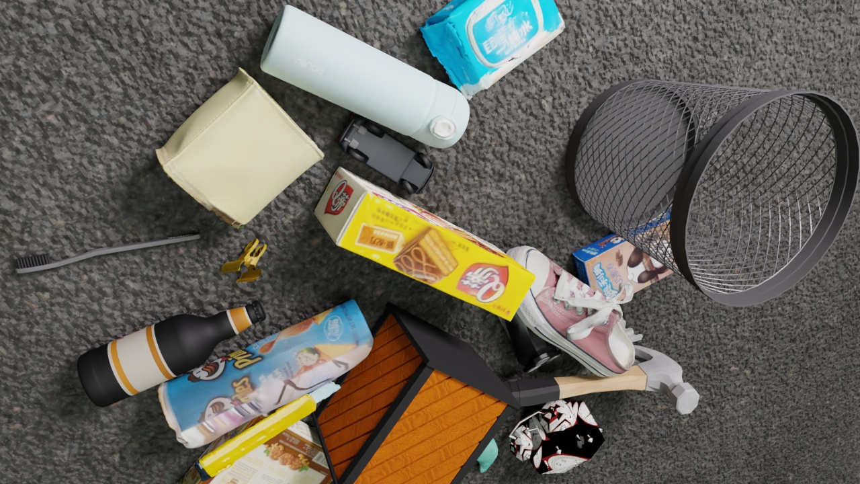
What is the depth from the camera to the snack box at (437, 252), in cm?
67.5
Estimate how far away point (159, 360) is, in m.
0.61
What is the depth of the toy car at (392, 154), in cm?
66.2
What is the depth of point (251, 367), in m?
0.64
